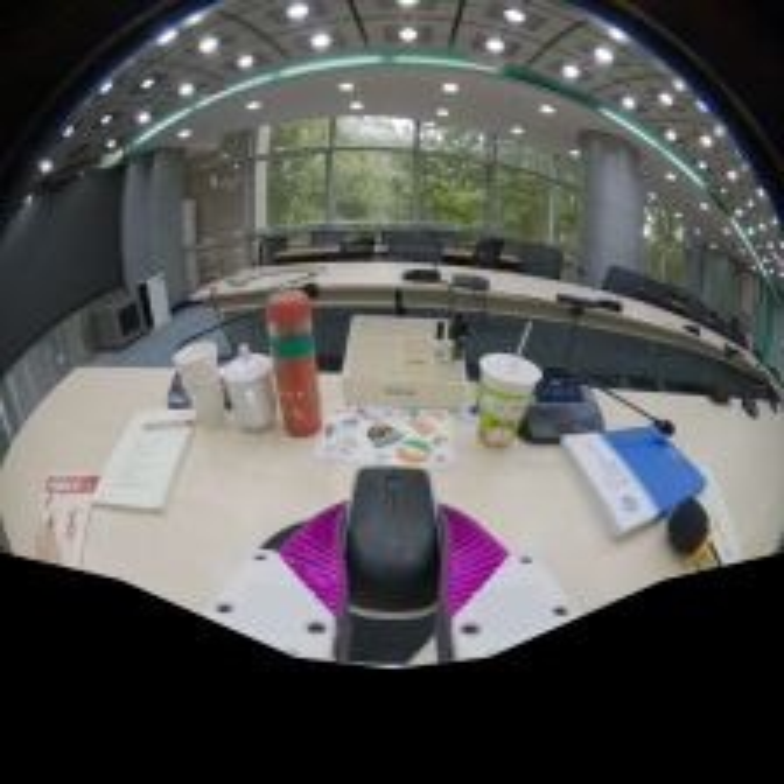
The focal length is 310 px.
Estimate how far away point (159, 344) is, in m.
2.77
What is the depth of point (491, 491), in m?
0.39
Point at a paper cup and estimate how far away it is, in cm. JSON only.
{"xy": [509, 397], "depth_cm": 39.7}
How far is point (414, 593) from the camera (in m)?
0.10
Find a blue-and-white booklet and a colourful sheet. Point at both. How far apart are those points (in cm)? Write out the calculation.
Blue-and-white booklet: at (631, 474), depth ≈ 36.0 cm
Colourful sheet: at (386, 439), depth ≈ 48.2 cm
Offset across the image ≈ 39.5 cm
Depth offset = 48.2 − 36.0 = 12.2 cm
Total distance = √(offset across the image² + depth offset²) = √(39.5² + 12.2²) = 41.3 cm
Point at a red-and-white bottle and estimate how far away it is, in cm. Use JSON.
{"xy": [295, 362], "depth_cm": 41.6}
